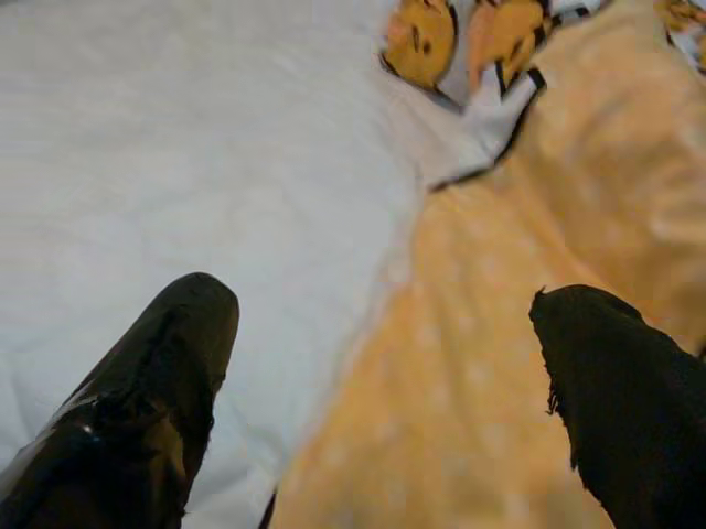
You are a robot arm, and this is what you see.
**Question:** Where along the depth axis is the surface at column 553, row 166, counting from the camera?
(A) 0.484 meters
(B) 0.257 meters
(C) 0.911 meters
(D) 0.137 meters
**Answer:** (B) 0.257 meters

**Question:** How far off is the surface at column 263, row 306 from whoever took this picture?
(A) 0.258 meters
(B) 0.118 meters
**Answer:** (A) 0.258 meters

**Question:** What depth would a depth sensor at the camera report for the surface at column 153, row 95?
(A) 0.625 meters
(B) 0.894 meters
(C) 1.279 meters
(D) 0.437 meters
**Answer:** (D) 0.437 meters

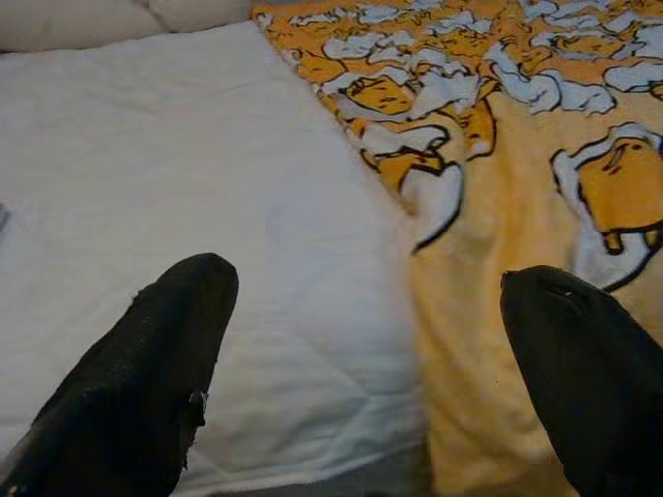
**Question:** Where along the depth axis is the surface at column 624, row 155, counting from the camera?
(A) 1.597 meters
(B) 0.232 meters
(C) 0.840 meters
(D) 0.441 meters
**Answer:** (D) 0.441 meters

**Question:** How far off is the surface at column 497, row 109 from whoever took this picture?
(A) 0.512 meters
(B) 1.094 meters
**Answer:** (A) 0.512 meters

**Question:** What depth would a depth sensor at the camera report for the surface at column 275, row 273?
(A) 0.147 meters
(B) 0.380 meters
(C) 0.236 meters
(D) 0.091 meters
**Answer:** (B) 0.380 meters

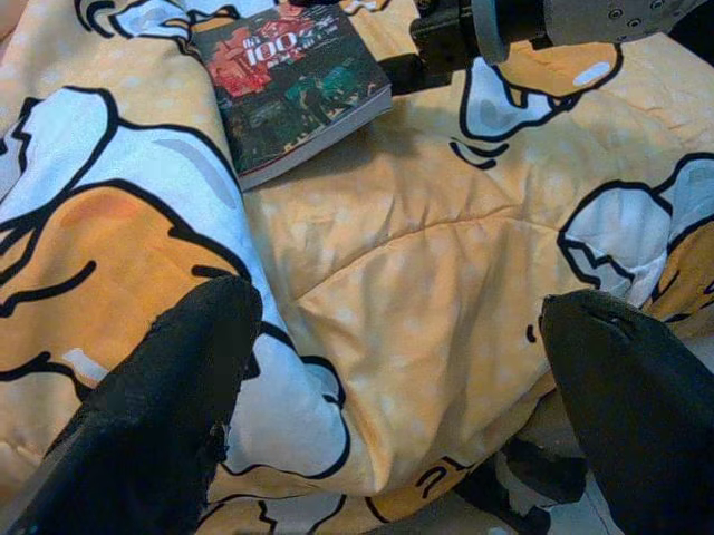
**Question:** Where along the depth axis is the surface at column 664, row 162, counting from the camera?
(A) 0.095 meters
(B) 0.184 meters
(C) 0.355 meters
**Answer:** (C) 0.355 meters

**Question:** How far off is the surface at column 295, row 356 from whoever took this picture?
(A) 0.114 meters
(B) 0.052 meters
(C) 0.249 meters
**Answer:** (C) 0.249 meters

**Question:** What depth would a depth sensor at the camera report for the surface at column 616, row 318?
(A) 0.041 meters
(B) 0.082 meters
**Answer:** (B) 0.082 meters

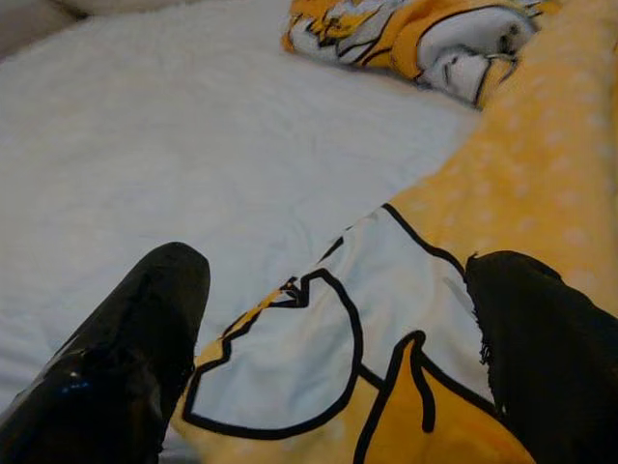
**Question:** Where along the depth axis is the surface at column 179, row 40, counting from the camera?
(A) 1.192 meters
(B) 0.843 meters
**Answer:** (B) 0.843 meters

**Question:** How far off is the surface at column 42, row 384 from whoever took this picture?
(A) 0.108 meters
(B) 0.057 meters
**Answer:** (B) 0.057 meters

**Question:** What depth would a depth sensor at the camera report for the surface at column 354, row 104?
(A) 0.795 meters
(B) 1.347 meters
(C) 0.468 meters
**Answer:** (C) 0.468 meters

